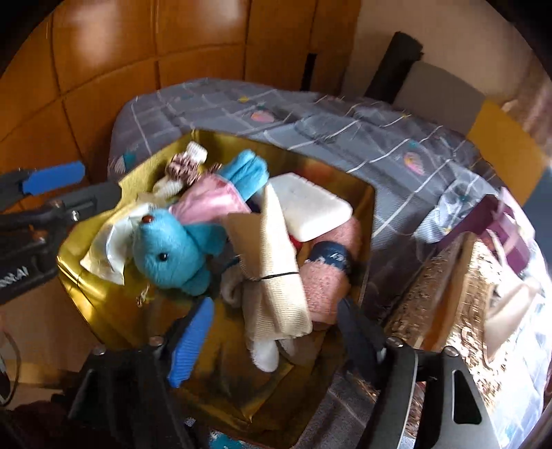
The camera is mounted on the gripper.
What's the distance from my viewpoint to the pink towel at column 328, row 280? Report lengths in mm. I'd estimate 170 mm.
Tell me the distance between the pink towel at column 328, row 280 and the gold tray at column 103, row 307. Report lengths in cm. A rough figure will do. 23 cm
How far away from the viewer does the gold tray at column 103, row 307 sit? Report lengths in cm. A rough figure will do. About 16 cm from the camera.
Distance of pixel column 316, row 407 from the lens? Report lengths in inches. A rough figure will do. The camera is 4 in from pixel column 316, row 407.
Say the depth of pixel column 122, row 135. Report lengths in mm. About 378 mm.
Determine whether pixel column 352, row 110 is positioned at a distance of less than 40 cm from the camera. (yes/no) No.
